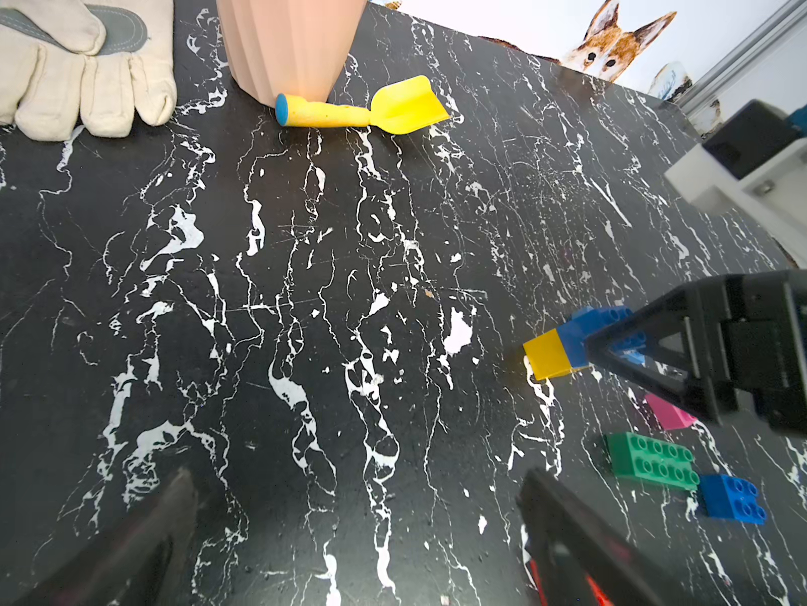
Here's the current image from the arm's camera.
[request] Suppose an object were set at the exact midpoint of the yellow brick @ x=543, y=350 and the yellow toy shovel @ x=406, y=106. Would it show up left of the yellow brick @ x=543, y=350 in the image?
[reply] yes
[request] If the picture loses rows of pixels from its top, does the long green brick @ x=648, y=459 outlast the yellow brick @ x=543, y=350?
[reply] yes
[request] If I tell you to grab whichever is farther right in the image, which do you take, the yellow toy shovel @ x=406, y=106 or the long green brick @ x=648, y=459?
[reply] the long green brick
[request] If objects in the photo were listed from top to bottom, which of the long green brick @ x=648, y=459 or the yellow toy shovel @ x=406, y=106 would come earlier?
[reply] the yellow toy shovel
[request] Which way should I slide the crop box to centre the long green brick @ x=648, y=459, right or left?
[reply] right
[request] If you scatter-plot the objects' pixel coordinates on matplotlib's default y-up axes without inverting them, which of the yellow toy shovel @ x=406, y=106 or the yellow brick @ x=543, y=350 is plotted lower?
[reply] the yellow toy shovel
